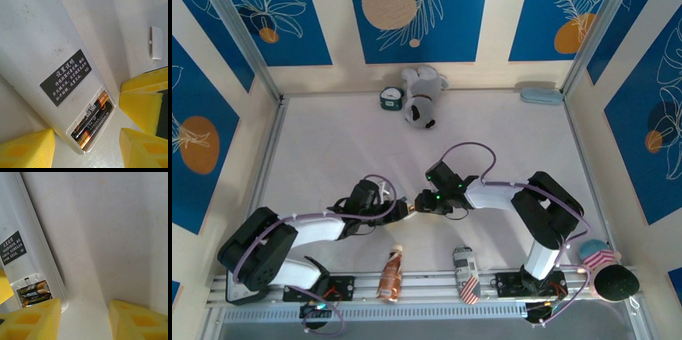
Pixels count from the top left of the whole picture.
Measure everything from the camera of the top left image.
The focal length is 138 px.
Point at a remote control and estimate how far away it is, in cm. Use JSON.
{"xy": [25, 52], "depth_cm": 6.7}
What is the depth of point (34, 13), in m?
0.069
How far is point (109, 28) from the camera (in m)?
0.137
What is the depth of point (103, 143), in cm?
13.7
